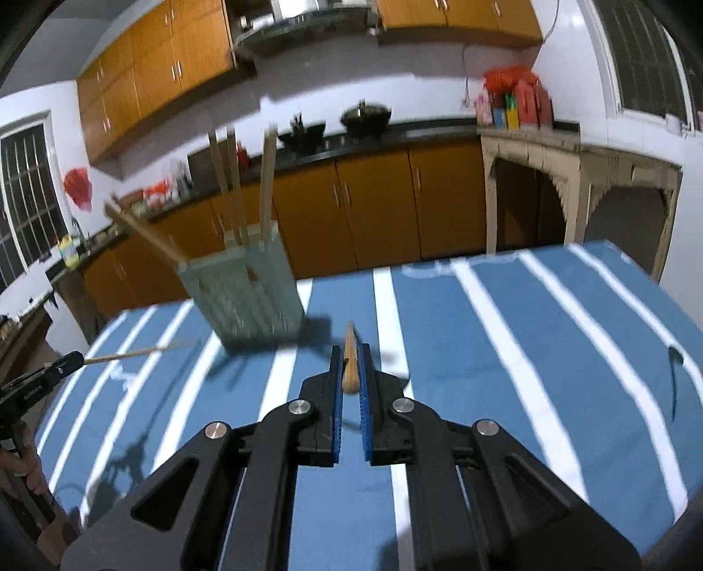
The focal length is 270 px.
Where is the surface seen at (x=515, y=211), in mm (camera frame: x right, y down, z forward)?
(987, -444, 1373)

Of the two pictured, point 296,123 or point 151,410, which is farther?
point 296,123

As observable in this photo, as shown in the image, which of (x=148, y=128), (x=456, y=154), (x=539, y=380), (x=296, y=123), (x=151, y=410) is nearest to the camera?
(x=539, y=380)

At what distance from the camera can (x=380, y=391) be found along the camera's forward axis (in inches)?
3.23

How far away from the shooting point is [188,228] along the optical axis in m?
1.475

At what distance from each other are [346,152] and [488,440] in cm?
139.6

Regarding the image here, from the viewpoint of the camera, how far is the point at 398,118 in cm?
160.3

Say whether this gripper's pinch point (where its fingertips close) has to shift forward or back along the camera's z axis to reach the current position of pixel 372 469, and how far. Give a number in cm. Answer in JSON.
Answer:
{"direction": "forward", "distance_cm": 5.9}

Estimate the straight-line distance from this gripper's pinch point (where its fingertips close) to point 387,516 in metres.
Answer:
0.144

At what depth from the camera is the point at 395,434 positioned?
0.065m

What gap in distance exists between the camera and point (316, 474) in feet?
0.627

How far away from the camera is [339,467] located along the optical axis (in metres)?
0.195

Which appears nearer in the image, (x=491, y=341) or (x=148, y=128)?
(x=491, y=341)

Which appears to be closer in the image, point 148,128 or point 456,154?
point 456,154

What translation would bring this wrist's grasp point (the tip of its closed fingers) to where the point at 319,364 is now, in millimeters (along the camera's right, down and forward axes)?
(-38, 56, 176)

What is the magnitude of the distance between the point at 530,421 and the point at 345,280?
0.344 m

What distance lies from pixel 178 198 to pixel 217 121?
0.660m

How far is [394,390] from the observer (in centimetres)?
8.3

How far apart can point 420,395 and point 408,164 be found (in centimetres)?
128.2

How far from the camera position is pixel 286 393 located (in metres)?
0.275

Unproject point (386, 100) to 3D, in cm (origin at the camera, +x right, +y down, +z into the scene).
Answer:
(24.4, -126.3, 153.6)

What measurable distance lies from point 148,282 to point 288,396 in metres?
1.974

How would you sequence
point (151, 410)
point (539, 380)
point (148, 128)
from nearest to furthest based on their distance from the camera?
point (539, 380) < point (151, 410) < point (148, 128)

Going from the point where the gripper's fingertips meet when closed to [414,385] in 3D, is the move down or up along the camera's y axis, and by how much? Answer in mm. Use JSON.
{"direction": "down", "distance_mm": 64}

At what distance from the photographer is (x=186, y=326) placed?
0.429m

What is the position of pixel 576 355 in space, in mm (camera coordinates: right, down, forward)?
(253, 79, 219)

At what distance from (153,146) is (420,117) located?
7.218ft
